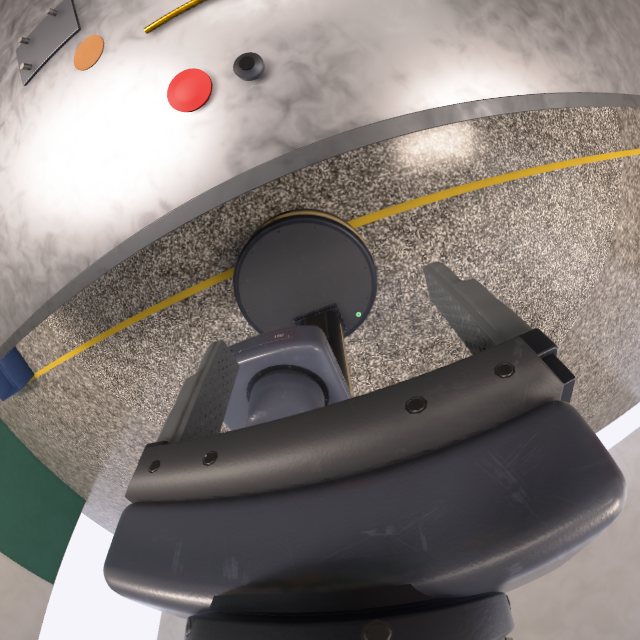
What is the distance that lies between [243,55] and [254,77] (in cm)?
4.7

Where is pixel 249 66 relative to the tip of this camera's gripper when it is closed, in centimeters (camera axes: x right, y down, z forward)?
(-11.7, -41.1, 20.6)

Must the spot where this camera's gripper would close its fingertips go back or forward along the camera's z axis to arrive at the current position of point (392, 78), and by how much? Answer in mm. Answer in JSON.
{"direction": "forward", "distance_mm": 245}

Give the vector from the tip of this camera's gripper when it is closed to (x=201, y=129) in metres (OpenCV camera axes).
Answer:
(-0.212, -0.337, 0.281)

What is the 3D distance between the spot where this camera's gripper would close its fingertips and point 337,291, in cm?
104.5

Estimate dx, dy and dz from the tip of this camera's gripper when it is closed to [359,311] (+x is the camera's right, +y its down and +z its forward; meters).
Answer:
(0.160, -0.035, 1.082)

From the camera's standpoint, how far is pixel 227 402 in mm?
141

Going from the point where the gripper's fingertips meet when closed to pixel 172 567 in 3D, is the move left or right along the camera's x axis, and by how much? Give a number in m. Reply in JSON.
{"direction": "left", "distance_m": 0.031}

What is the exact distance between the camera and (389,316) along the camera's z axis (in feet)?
5.073

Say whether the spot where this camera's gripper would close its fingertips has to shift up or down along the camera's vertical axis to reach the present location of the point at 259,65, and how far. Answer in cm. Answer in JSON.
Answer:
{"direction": "up", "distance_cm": 41.8}

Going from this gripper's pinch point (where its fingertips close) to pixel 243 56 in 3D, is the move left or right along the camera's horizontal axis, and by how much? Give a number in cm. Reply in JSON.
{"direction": "left", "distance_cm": 12.9}

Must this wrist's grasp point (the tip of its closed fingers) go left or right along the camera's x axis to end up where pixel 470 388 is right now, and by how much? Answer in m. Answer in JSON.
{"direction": "right", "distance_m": 0.028}

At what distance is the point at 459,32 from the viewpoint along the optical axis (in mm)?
340

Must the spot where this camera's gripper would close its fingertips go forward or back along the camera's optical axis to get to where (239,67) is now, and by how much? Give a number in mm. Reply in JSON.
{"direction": "forward", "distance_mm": 210}

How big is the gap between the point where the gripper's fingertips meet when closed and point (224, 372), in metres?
0.058

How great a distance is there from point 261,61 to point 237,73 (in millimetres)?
45

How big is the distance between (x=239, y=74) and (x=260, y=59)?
0.043 m

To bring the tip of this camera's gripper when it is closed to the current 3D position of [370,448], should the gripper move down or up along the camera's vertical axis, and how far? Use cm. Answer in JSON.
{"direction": "down", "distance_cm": 2.5}

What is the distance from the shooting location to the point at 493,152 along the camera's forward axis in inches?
44.40

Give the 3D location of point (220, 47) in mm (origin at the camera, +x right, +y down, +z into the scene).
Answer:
(-175, -478, 360)
